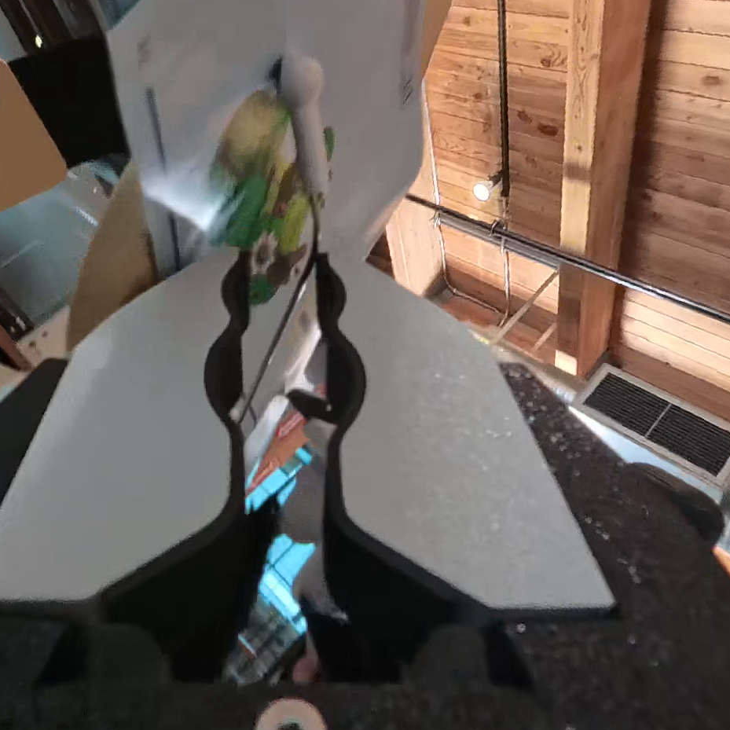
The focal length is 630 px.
Which is nearer in depth, point x=57, y=175 or point x=74, y=220? point x=57, y=175
Which is nearer in depth, point x=632, y=82 or point x=241, y=108? point x=241, y=108
Which is nearer in depth, point x=151, y=335 or point x=577, y=245? point x=151, y=335
Can you tell how far point x=532, y=392 is from the camera in metres? Number only. 0.09
